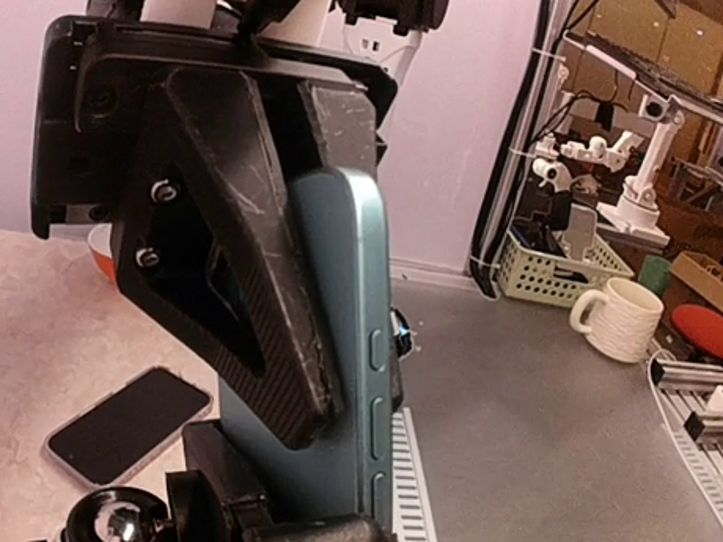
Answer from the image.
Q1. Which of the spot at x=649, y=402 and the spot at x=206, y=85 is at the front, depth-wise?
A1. The spot at x=206, y=85

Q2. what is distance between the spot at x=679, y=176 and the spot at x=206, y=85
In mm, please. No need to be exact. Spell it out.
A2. Four thousand four hundred thirty-two millimetres

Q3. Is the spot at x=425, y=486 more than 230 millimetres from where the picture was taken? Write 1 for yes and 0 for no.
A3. 1

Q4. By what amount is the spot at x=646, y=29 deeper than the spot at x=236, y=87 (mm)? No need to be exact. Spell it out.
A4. Three thousand three hundred ninety-eight millimetres

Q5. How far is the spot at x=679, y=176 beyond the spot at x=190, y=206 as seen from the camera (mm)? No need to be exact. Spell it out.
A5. Three thousand six hundred seven millimetres

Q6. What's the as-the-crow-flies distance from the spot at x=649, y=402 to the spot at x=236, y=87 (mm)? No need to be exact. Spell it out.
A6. Six hundred ninety-three millimetres

